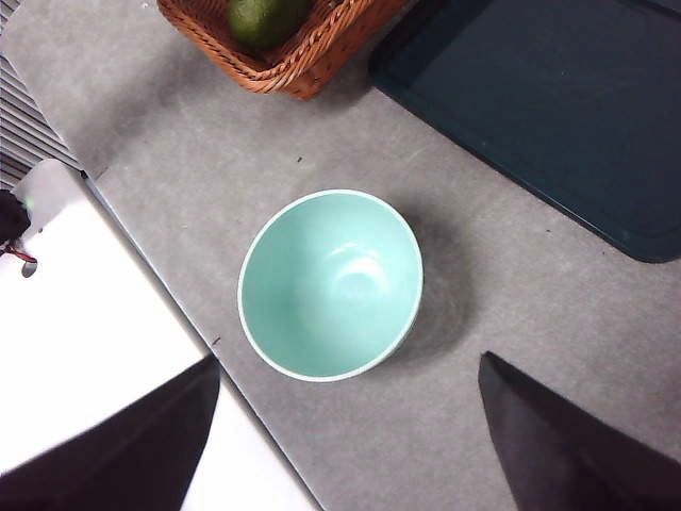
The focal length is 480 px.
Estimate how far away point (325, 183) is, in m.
0.384
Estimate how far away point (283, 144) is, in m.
0.410
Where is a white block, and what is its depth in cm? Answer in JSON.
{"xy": [96, 308], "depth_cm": 42.0}
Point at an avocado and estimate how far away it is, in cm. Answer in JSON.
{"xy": [265, 19], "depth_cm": 41.4}
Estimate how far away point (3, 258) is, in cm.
48.1
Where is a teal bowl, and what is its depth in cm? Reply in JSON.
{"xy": [331, 283], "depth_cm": 35.2}
